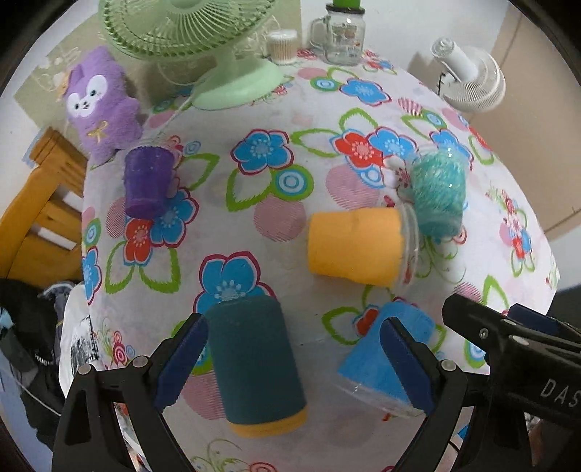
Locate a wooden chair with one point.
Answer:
[39,214]

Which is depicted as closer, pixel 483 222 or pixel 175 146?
pixel 483 222

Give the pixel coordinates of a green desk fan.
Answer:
(203,40)

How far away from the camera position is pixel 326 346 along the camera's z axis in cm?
19.0

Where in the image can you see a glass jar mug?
(342, 37)

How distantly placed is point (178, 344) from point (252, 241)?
0.491 ft

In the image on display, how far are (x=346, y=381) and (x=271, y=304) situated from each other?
0.340 feet

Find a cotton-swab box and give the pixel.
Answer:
(280, 45)

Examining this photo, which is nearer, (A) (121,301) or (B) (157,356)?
(B) (157,356)

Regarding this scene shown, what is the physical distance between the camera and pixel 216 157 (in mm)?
260

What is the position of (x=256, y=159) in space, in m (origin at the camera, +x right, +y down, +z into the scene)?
(-0.044, -0.114, 0.254)

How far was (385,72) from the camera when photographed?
31.8 cm

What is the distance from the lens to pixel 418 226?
0.196 meters

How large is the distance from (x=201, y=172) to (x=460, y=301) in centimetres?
29.1

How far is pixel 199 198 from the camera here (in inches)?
9.57

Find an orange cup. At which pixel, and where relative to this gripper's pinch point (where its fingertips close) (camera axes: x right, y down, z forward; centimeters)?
(357, 245), offset (4.7, -4.0, 2.5)

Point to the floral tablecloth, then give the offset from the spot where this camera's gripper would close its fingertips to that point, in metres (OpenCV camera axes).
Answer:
(254, 226), offset (-0.039, -0.063, 0.097)

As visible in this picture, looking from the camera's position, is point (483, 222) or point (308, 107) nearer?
point (483, 222)

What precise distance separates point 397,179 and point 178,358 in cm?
27.0

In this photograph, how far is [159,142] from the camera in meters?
0.283

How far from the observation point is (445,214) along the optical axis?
167mm

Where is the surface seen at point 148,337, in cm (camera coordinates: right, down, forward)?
(-16.1, 9.4, 19.8)

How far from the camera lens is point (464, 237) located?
8.29 inches
